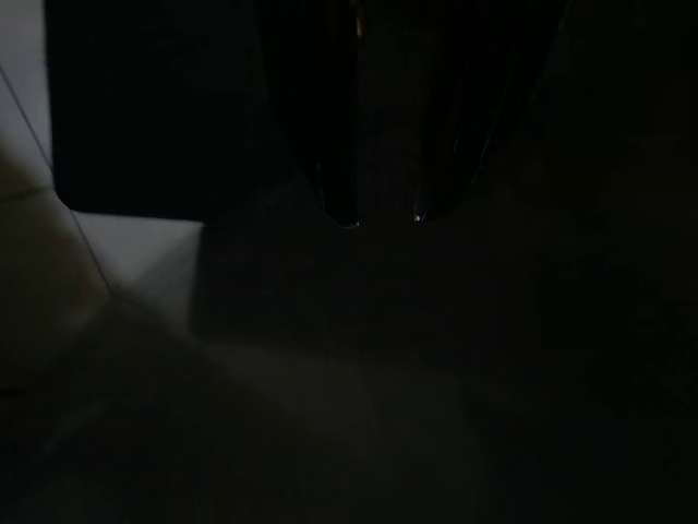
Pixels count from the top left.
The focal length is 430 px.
farther from viewpoint the surface at (x=423, y=201) vs the surface at (x=96, y=252)	the surface at (x=96, y=252)
the surface at (x=21, y=98) depth (from camera)	56.3 centimeters
closer one (the surface at (x=34, y=123), the surface at (x=140, y=273))	the surface at (x=34, y=123)
depth to the surface at (x=57, y=203)	62.0 centimeters
the surface at (x=95, y=253) distance from lens	66.1 centimeters
the surface at (x=96, y=252)–the surface at (x=57, y=203) distance	8.7 centimeters
d(the surface at (x=423, y=201), the surface at (x=21, y=98))	67.7 centimeters
